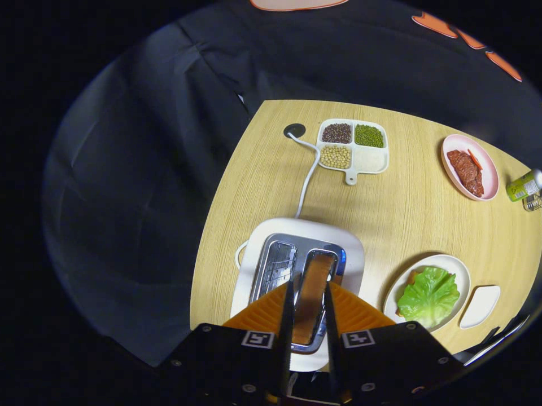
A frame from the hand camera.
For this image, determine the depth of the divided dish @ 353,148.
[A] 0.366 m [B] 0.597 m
[A]
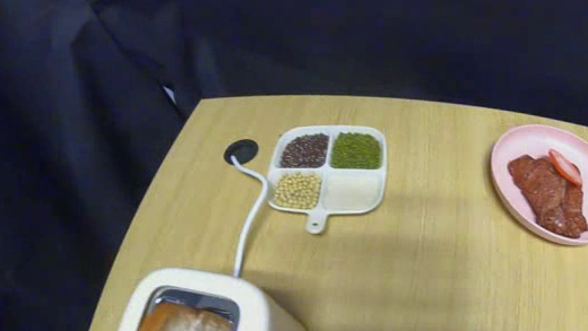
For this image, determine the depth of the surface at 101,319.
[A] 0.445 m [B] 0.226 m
[A]
